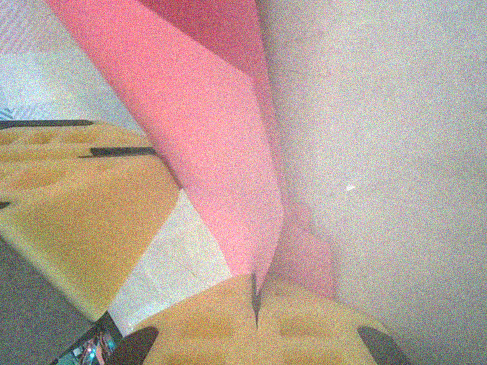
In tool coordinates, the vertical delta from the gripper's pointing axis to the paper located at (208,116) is 5.3 cm up.
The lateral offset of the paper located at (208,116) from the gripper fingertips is 1.1 cm left.
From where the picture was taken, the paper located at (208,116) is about 7.0 cm away.
